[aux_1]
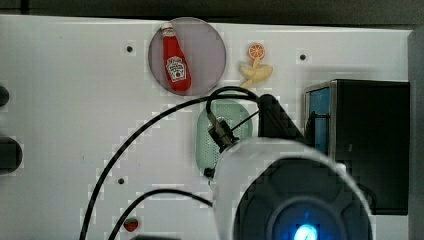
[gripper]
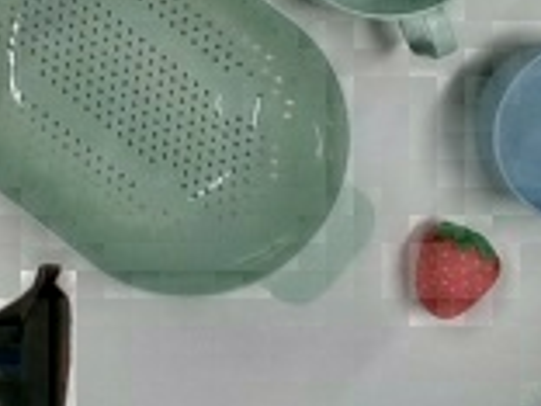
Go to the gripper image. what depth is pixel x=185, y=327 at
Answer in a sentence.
Pixel x=185, y=327 sits 24.9 inches from the camera.
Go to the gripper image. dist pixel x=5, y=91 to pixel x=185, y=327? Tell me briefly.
Straight-line distance, pixel x=5, y=91 to pixel x=185, y=327: 6.9 inches.
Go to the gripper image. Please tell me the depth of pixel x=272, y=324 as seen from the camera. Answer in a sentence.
Pixel x=272, y=324 is at a depth of 25.3 inches.
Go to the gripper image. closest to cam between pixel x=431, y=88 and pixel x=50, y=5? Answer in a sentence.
Measured from the camera, the closer of pixel x=431, y=88 and pixel x=50, y=5 is pixel x=50, y=5.
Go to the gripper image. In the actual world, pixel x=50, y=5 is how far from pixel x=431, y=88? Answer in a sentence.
The vector from pixel x=50, y=5 to pixel x=431, y=88 has a length of 9.1 inches.
